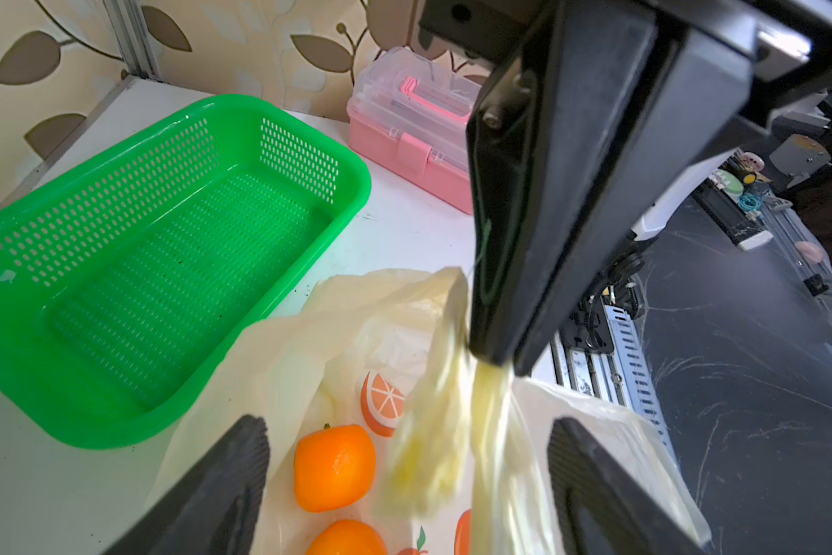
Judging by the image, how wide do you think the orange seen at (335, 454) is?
7.1cm
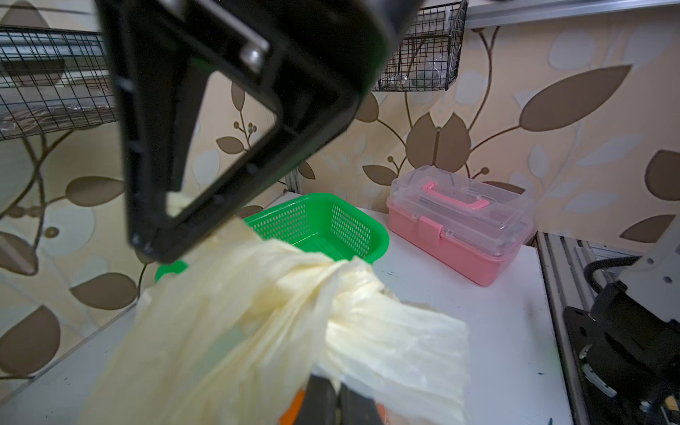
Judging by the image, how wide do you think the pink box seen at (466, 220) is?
17.4cm
